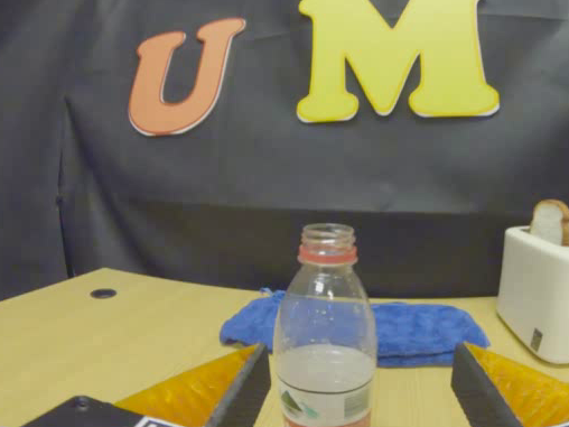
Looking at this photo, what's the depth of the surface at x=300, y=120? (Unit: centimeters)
Approximately 65.1 cm.

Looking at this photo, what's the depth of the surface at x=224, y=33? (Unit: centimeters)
Approximately 73.2 cm.

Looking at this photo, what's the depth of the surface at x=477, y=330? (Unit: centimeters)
Approximately 40.7 cm.

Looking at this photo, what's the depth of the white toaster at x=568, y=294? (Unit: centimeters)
Approximately 29.1 cm.

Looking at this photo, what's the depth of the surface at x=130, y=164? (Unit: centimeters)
Approximately 86.4 cm.

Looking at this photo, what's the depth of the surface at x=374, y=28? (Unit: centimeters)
Approximately 56.6 cm.

